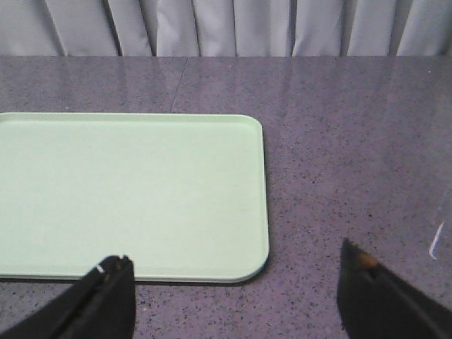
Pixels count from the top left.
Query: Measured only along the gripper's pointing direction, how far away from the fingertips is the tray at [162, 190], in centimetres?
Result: approx. 28.3 centimetres
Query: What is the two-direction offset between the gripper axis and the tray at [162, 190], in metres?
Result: 0.074 metres left and 0.089 metres down
